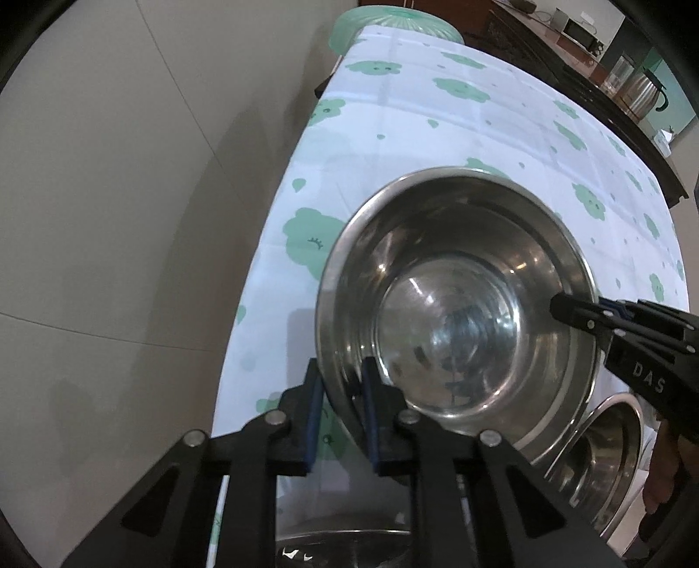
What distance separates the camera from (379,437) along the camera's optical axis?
73mm

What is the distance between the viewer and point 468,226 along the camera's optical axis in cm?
15.5

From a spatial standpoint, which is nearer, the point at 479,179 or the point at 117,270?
the point at 479,179

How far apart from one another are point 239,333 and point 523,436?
0.642ft

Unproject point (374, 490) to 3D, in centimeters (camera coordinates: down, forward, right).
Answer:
(13.0, 14.6, 2.2)

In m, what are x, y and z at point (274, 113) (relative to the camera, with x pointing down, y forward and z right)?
(-0.562, 0.653, -0.203)

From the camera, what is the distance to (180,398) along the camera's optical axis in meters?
0.473

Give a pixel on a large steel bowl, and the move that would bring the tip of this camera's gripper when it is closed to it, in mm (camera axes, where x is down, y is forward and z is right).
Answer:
[454, 332], offset (-12, 37, 76)

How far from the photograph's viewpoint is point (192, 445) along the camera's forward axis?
0.063 m

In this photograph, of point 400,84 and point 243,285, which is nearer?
point 400,84

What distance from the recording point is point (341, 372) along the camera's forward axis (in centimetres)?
10.9

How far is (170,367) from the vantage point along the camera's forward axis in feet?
1.431

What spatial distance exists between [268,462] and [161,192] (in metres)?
0.440

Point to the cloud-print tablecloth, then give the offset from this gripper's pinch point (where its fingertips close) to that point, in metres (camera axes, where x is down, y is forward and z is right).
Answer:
(480, 131), offset (-0.208, 0.079, 0.144)

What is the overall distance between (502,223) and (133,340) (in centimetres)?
48.5

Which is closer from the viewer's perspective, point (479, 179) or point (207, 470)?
point (207, 470)

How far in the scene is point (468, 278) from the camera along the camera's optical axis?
17.1 centimetres

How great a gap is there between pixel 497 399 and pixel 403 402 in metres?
0.113

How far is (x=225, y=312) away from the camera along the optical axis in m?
0.658

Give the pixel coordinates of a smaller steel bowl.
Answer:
(607, 459)

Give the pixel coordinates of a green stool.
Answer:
[393, 21]
